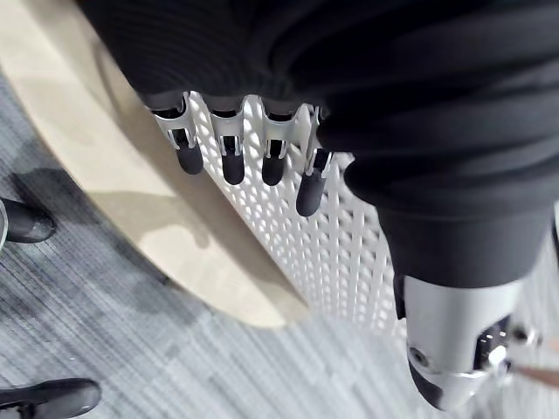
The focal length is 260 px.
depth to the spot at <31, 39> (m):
0.149
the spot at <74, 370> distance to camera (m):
0.525
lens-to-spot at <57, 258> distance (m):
0.526
